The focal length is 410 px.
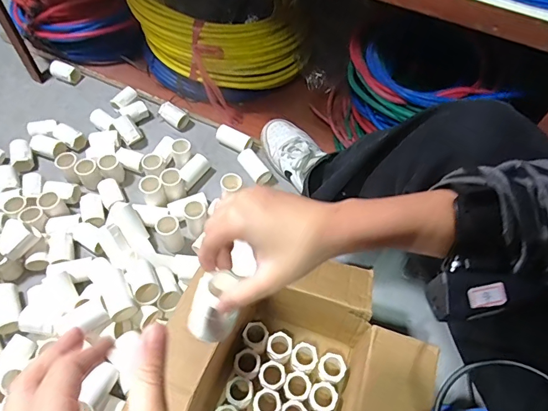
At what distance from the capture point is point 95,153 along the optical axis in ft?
2.512

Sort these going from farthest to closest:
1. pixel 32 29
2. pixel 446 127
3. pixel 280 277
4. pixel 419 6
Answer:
1. pixel 32 29
2. pixel 419 6
3. pixel 446 127
4. pixel 280 277

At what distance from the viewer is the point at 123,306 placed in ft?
1.781

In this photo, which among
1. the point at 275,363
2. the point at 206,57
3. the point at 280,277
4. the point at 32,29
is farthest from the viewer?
the point at 32,29

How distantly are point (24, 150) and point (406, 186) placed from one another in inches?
26.98

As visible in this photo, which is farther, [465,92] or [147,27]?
[147,27]

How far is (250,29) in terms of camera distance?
2.364 feet

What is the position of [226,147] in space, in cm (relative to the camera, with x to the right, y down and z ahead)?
(-9.5, -11.6, 81.6)

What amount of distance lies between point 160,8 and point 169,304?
1.631 feet

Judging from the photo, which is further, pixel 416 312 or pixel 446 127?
pixel 416 312

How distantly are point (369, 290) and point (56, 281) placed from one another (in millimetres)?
451

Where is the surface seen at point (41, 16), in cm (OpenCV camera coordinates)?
(-45.5, -36.9, 79.5)

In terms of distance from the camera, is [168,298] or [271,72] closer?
[168,298]

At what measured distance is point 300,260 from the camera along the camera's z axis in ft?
0.900

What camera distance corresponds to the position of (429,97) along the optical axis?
23.09 inches

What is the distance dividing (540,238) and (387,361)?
28.3 centimetres

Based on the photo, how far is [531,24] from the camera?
38.0cm

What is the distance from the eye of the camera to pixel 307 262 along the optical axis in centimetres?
27.4

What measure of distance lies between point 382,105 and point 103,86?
23.49 inches

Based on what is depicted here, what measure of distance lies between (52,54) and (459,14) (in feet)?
2.659

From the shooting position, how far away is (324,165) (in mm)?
613

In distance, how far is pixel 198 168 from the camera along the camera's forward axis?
29.64 inches

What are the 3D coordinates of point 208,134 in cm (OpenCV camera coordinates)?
(-13.4, -14.6, 83.5)
